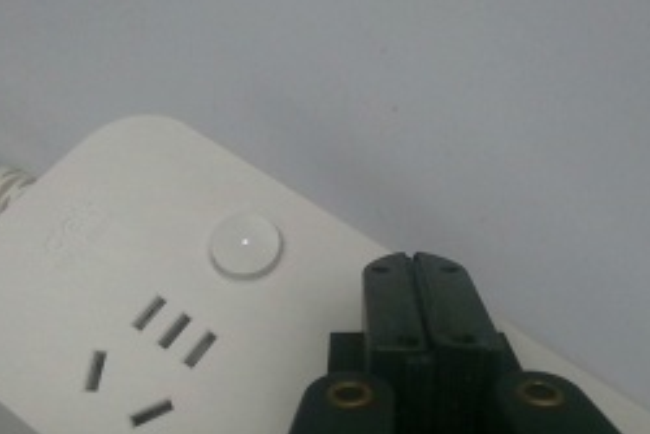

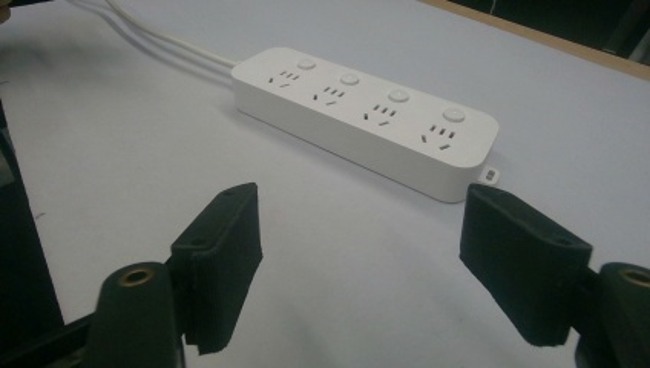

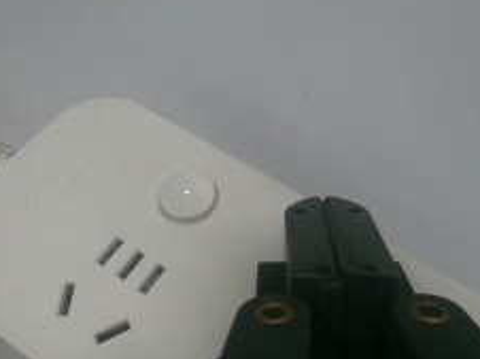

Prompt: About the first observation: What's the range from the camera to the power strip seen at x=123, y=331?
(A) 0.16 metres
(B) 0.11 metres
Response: B

